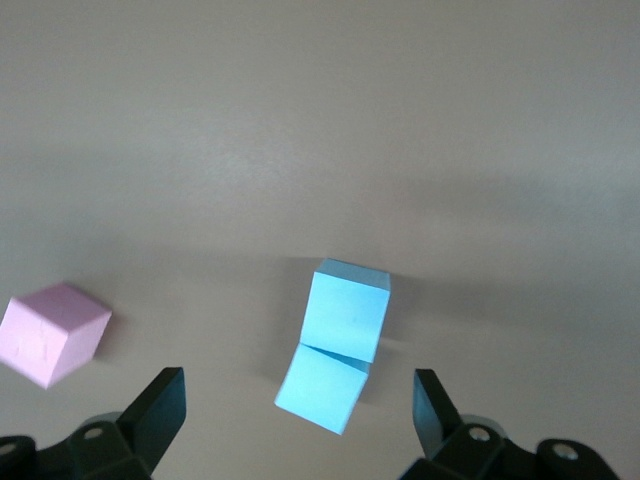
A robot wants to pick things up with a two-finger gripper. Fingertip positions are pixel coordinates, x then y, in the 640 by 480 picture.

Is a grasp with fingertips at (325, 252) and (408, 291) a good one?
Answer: No

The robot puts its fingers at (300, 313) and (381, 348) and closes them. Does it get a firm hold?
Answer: Yes

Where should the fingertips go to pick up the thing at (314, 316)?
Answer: [[293, 325], [384, 355]]

